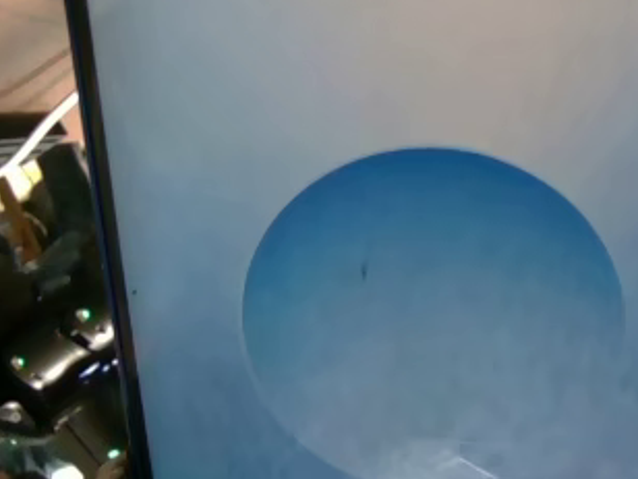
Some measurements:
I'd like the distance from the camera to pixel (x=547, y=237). 7.1 centimetres
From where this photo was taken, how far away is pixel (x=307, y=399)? 8.3 centimetres
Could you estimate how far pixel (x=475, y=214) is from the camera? 7.2 centimetres
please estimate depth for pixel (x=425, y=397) 8.1 centimetres
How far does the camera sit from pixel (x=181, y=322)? 8.2 centimetres
